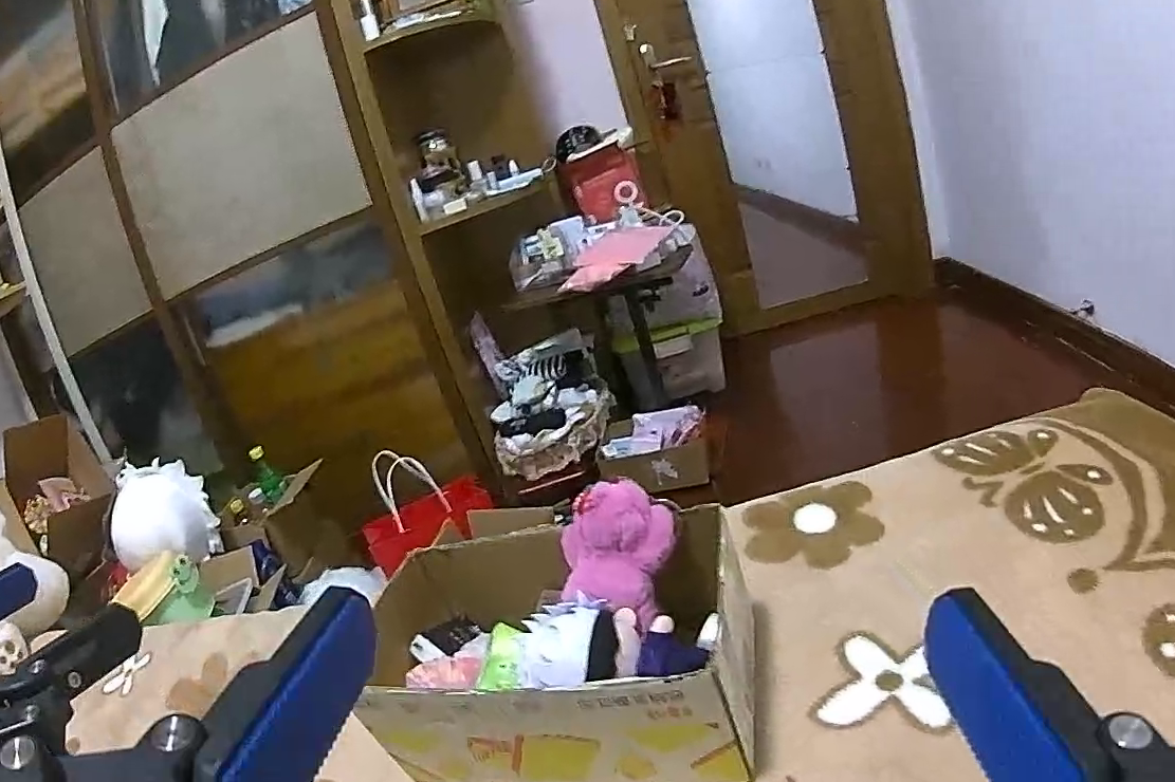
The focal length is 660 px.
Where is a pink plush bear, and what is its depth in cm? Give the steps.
Location: (621, 535)
Edges: (597, 601), (646, 491)
Size in the image = √((646 - 597)² + (601 - 491)²) = 120 px
True size ≈ 7.4 cm
Distance = focal length × true size / size in the image = 660 × 7.4 / 120 = 40.7 cm
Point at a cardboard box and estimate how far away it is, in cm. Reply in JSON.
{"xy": [685, 730], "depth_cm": 31.5}
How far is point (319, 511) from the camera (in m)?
1.33
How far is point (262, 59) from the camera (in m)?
1.11
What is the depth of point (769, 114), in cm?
191.8
